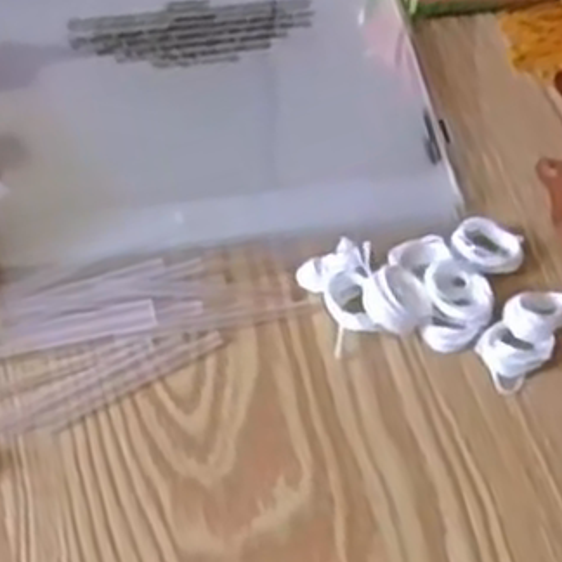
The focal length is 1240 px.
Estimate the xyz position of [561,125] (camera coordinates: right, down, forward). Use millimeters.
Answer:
(126, -70, 561)

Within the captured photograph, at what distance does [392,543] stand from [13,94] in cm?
27.0

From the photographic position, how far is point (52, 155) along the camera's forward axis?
546 mm

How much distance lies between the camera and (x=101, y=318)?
0.497m

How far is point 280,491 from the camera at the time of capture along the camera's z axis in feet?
1.506

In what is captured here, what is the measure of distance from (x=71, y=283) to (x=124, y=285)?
0.022 metres

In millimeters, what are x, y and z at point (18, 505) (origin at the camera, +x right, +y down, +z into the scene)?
(-97, 83, 453)

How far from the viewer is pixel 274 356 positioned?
49.3 centimetres

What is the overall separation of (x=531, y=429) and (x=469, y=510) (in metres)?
0.044

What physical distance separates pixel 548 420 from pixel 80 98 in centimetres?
25.3

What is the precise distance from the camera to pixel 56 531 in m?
0.448

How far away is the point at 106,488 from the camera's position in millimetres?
458

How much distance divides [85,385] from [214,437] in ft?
0.182

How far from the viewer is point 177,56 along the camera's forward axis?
1.905 feet

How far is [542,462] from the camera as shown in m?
0.471

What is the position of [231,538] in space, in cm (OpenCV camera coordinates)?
(-1.8, 9.3, 44.8)

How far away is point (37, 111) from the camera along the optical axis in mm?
559
